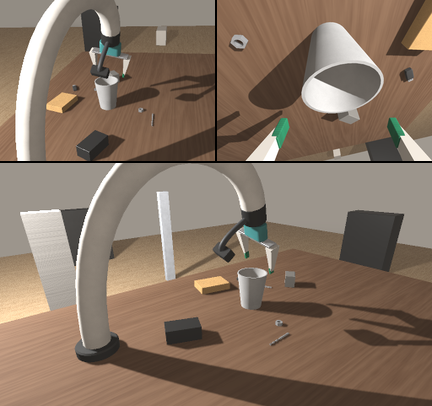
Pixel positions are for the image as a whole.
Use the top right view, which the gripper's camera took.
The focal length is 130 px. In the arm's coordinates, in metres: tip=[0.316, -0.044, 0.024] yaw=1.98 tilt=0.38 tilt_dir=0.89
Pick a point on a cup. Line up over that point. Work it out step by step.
Cup: at (340, 79)
Spot straight below the gripper: (324, 49)
Offset right in the image ≈ 0.017 m
Offset up in the image ≈ -0.019 m
Image right, in the arm's axes = (cos(yaw), sin(yaw)) = (cos(1.98), sin(1.98)) = (-0.398, 0.917)
Image up, in the arm's axes = (-sin(yaw), cos(yaw)) = (-0.917, -0.398)
Move = offset right × image right + offset up × image up = 0.017 × (-0.398, 0.917) + (-0.019) × (-0.917, -0.398) = (0.011, 0.023) m
New position = tip + move = (0.316, -0.044) + (0.011, 0.023) = (0.327, -0.021) m
Length of the move = √(0.011² + 0.023²) = 0.025 m
Lined up before the move (within 0.02 m)? 0.025 ≥ 0.02, so no
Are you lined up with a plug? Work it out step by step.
Plug: at (409, 74)
Spot straight below the gripper: (324, 49)
Offset right in the image ≈ 0.187 m
Offset up in the image ≈ -0.091 m
Image right, in the arm's axes = (cos(yaw), sin(yaw)) = (cos(1.98), sin(1.98)) = (-0.398, 0.917)
Image up, in the arm's axes = (-sin(yaw), cos(yaw)) = (-0.917, -0.398)
Move = offset right × image right + offset up × image up = 0.187 × (-0.398, 0.917) + (-0.091) × (-0.917, -0.398) = (0.009, 0.208) m
New position = tip + move = (0.316, -0.044) + (0.009, 0.208) = (0.325, 0.164) m
Length of the move = √(0.009² + 0.208²) = 0.208 m
Lined up (within 0.02 m)? 0.208 ≥ 0.02, so no
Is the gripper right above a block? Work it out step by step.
Block: at (349, 116)
Spot straight below the gripper: (324, 49)
Offset right in the image ≈ 0.043 m
Offset up in the image ≈ -0.178 m
Image right, in the arm's axes = (cos(yaw), sin(yaw)) = (cos(1.98), sin(1.98)) = (-0.398, 0.917)
Image up, in the arm's axes = (-sin(yaw), cos(yaw)) = (-0.917, -0.398)
Move = offset right × image right + offset up × image up = 0.043 × (-0.398, 0.917) + (-0.178) × (-0.917, -0.398) = (0.146, 0.110) m
New position = tip + move = (0.316, -0.044) + (0.146, 0.110) = (0.462, 0.066) m
Length of the move = √(0.146² + 0.110²) = 0.183 m
Lined up (within 0.02 m)? 0.183 ≥ 0.02, so no
